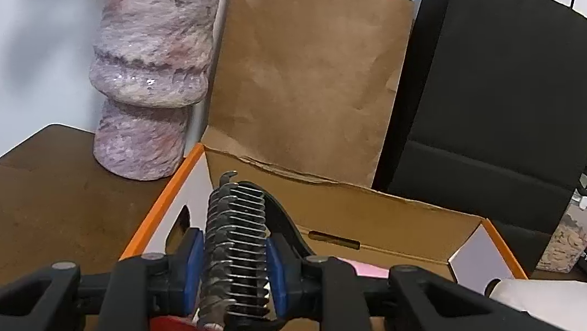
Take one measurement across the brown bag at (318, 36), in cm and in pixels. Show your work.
Actual size ≈ 20.6 cm
Endpoints: (226, 15), (403, 56)
Size in the image = √((403 − 226)² + (56 − 15)²) = 182 px
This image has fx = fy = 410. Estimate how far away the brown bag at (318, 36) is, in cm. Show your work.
Depth = focal length × actual size ÷ size in the image = 410 × 20.6 ÷ 182 = 46.4 cm
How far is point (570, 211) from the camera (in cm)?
39.5
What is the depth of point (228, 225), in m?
0.155
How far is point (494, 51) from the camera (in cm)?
35.6
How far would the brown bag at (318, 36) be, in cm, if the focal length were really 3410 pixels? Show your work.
Depth = focal length × actual size ÷ size in the image = 3410 × 20.6 ÷ 182 = 386.0 cm
